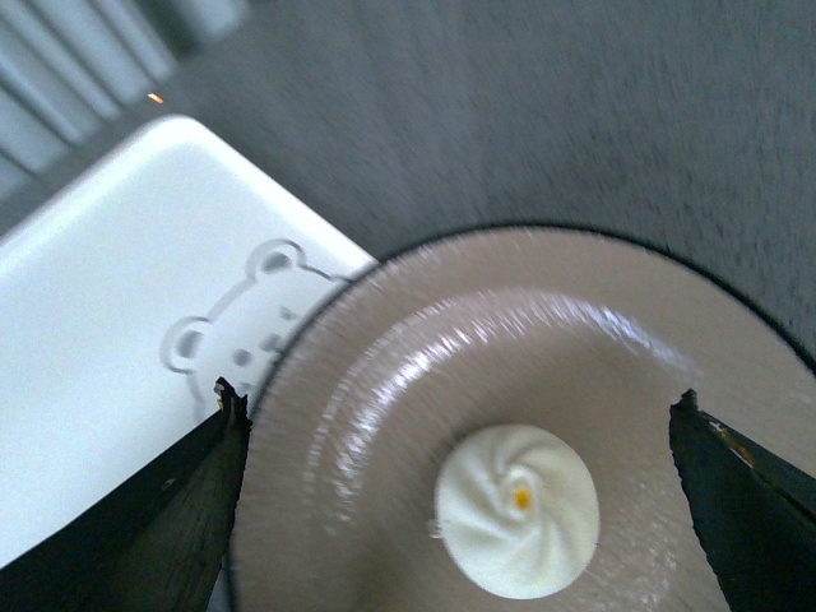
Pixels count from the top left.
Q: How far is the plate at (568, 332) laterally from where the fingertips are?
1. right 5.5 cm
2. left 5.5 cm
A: 1
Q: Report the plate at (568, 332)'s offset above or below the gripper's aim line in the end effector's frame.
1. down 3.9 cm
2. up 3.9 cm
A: 1
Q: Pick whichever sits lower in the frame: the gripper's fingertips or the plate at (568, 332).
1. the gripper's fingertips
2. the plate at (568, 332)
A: 1
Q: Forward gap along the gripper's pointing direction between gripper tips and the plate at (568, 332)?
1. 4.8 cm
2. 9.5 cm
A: 2
